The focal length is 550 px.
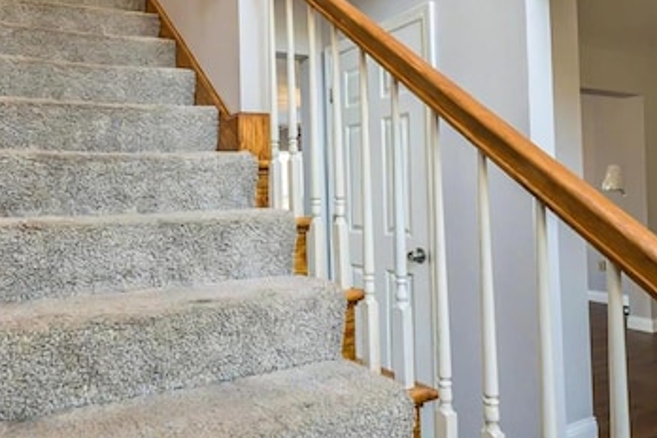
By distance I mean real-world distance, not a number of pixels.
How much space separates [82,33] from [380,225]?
1.61 metres

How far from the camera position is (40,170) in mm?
1421

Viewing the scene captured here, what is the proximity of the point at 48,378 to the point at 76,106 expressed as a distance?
99 centimetres

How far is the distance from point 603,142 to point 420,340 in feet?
12.3

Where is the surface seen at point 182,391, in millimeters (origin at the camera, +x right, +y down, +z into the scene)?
(-330, 383, 1205)

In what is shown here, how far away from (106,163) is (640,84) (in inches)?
192

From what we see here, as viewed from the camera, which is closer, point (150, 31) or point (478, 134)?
point (478, 134)

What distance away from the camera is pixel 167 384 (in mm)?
1195

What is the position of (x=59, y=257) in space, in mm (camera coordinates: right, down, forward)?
(-663, 97, 1266)

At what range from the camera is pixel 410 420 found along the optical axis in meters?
1.25

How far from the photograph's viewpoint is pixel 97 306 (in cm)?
119

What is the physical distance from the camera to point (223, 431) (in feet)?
3.40

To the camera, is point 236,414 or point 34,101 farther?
point 34,101

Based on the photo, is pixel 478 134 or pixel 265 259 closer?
pixel 478 134

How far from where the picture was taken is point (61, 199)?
1457 millimetres

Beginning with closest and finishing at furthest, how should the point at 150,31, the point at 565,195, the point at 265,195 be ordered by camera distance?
the point at 565,195 < the point at 265,195 < the point at 150,31

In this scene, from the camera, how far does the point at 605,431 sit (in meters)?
3.20

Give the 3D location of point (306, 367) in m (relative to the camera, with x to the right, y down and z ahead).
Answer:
(-0.06, 0.36, 1.38)

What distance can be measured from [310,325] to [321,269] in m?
0.24

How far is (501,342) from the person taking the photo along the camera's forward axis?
2.27 m

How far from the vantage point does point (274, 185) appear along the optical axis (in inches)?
70.5

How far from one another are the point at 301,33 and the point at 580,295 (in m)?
1.99

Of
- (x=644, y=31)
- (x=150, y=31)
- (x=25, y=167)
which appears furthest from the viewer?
(x=644, y=31)
